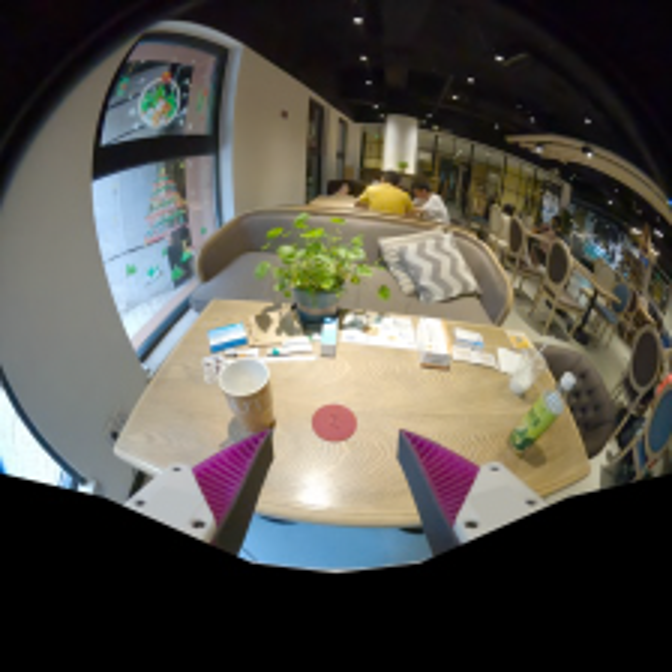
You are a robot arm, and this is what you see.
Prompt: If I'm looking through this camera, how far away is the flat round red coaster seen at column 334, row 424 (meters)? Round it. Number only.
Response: 0.50

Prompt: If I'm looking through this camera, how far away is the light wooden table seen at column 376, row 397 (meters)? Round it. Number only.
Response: 0.56

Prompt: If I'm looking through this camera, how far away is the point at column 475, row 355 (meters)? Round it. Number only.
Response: 0.69

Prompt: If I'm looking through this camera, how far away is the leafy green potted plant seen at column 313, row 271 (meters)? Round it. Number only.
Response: 0.64

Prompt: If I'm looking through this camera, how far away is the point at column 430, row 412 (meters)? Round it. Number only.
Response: 0.53

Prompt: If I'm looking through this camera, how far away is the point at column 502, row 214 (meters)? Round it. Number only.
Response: 3.01

